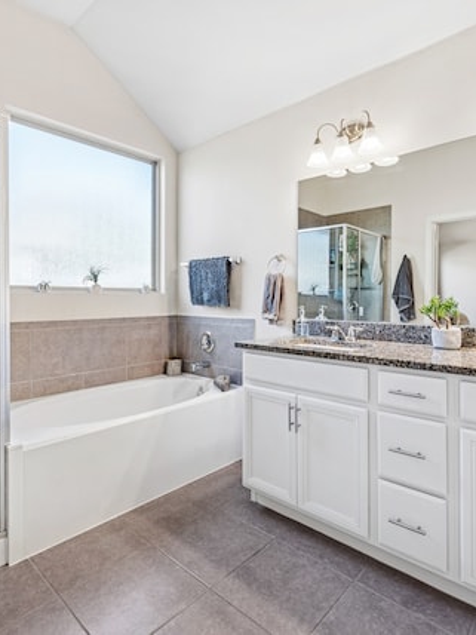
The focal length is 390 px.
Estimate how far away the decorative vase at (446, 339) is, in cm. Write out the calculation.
Endpoints: (430, 336), (462, 336)
Actual size ~ 15.3 cm
Size in the image = 462 - 430 = 32 px
Distance from the camera = focal length * actual size / size in the image = 390 * 15.3 / 32 = 186.5 cm
